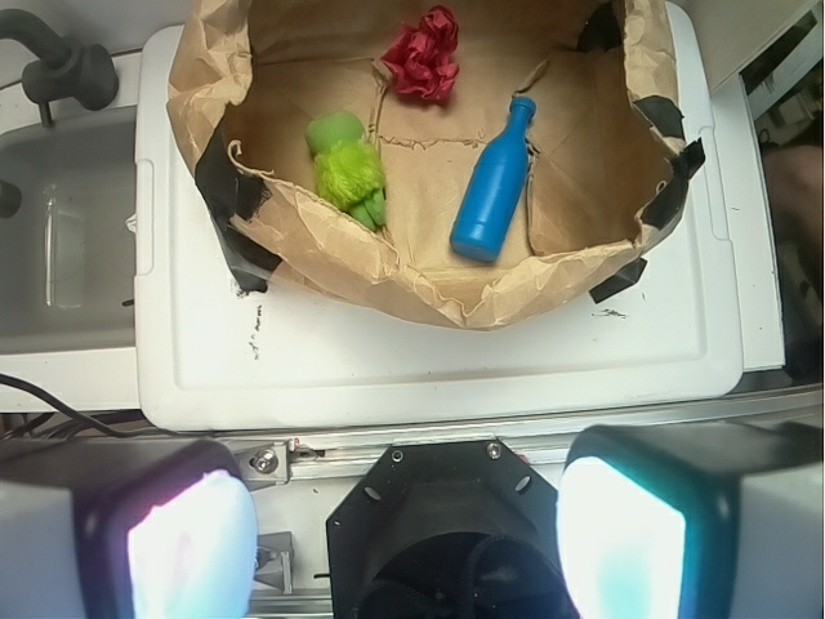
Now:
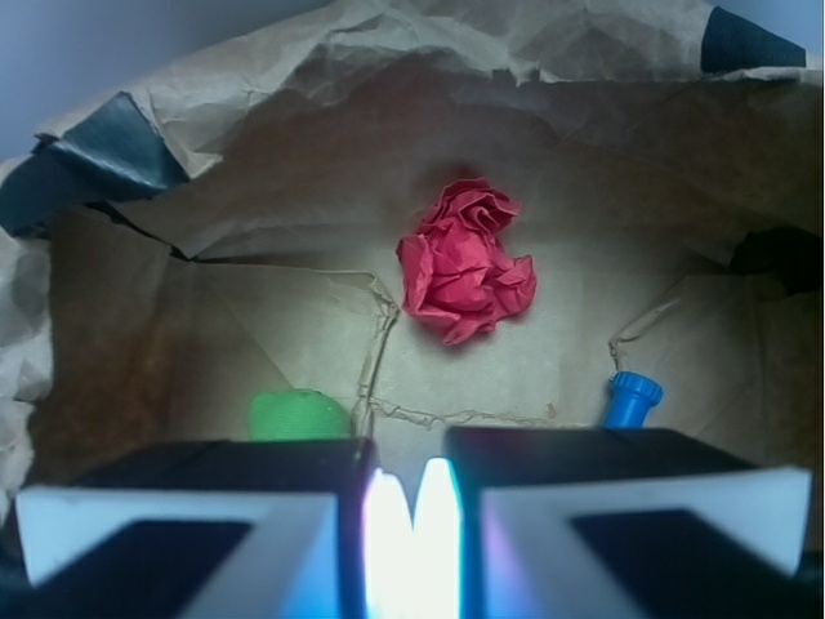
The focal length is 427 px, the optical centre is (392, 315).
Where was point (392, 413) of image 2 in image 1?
[390, 141]
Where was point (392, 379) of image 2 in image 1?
[388, 124]
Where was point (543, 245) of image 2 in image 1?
[470, 43]
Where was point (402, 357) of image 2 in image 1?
[393, 111]
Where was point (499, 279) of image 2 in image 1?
[446, 53]
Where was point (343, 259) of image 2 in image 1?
[351, 56]
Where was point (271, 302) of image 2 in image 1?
[307, 86]
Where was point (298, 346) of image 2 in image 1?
[328, 110]
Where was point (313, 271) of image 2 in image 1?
[333, 65]
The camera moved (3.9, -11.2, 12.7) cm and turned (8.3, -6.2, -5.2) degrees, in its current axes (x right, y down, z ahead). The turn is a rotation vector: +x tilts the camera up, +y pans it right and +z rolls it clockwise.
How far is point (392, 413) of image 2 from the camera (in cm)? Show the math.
In image 1: (390, 141)
Lens distortion: small
With the camera's turn undone = (390, 141) rotated by (-8.3, 6.2, 5.2) degrees = (448, 211)
Parallax in y = 211 - 413 = -202 px
Pixels from centre = 211 - 315 = -104 px
Depth = (focal length * move down - pixels from centre * move ahead) / parallax = (427 * (-11.2) - (-104) * 12.7) / (-202) = (-4782.4 - (-1320.8)) / (-202) = -3461.6 / (-202) = 17.1 cm
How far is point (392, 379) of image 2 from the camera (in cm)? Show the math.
In image 1: (388, 124)
Lens distortion: small
With the camera's turn undone = (388, 124) rotated by (-8.3, 6.2, 5.2) degrees = (447, 196)
Parallax in y = 196 - 379 = -183 px
Pixels from centre = 196 - 315 = -119 px
Depth = (focal length * move down - pixels from centre * move ahead) / parallax = (427 * (-11.2) - (-119) * 12.7) / (-183) = (-4782.4 - (-1511.3)) / (-183) = -3271.1 / (-183) = 17.9 cm
